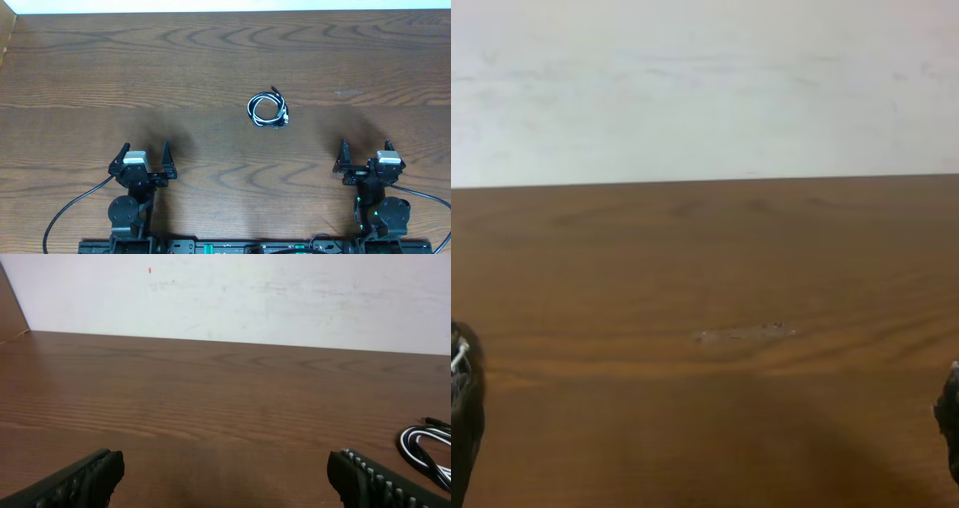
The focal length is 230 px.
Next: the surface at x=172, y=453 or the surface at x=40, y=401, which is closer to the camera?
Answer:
surface at x=172, y=453
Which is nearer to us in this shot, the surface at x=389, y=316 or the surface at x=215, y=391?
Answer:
surface at x=215, y=391
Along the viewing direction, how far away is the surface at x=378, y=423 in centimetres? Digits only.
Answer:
36.9
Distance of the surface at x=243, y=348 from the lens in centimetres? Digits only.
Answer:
58.7
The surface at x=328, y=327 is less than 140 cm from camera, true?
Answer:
yes
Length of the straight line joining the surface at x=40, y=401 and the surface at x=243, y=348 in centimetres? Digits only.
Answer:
42.5
